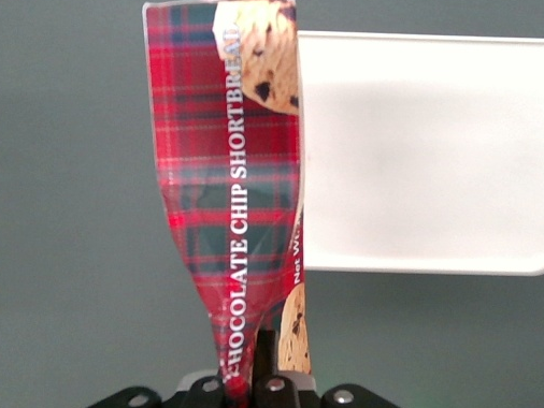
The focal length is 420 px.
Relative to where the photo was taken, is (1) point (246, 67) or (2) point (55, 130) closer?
(1) point (246, 67)

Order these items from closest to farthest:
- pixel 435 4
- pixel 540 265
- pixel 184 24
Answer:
pixel 184 24
pixel 435 4
pixel 540 265

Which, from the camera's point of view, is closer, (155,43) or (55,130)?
(155,43)

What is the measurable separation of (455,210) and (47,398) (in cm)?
61.7

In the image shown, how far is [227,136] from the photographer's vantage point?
4.24 inches

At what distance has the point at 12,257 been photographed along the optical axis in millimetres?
503

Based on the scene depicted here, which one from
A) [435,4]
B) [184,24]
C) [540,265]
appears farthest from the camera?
[540,265]

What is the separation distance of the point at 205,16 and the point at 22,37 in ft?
1.27

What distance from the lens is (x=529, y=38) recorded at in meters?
0.38

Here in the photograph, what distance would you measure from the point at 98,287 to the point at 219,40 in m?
0.48

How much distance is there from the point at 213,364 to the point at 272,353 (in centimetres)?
45.9

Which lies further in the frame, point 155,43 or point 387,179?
point 387,179

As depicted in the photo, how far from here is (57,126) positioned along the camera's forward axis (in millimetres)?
434

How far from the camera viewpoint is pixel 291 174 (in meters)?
0.11

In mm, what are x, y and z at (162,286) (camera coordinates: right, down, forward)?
(-133, 101, 510)

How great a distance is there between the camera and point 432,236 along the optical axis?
47.5 cm

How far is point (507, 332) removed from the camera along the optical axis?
0.52 metres

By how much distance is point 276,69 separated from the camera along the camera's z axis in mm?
106

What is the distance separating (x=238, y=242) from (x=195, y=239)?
1.1 cm

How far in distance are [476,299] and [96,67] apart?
0.50 meters

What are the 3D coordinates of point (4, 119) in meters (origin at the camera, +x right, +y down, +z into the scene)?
(-0.275, -0.087, 0.434)

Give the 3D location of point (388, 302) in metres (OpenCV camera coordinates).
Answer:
(0.145, 0.123, 0.514)

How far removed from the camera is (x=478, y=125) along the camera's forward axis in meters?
0.42
